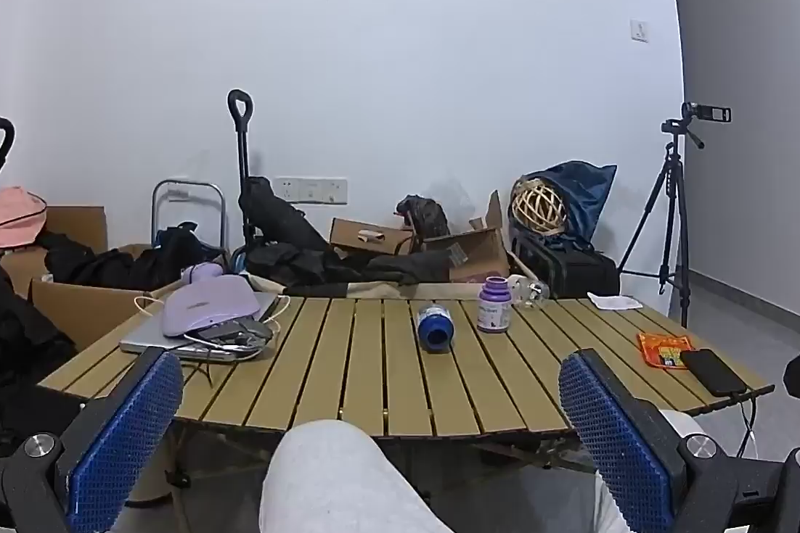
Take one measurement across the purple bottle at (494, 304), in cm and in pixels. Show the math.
True size ≈ 10.6 cm
Endpoints: (493, 331), (497, 276)
Apparent size = √((497 - 493)² + (331 - 276)²) = 55 px
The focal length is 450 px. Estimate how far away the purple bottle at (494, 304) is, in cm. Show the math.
Depth = focal length × true size / apparent size = 450 × 10.6 / 55 = 86.7 cm
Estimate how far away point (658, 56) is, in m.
1.489
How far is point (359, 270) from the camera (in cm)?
118.1
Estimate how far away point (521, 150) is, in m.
1.528
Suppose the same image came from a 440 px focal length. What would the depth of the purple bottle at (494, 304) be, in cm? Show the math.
Depth = focal length × true size / apparent size = 440 × 10.6 / 55 = 84.8 cm
